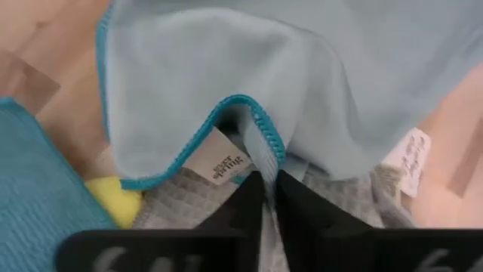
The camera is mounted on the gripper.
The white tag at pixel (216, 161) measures 2.4 centimeters across.
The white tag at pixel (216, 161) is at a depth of 12.3 centimeters.
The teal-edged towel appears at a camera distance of 10.3 centimeters.
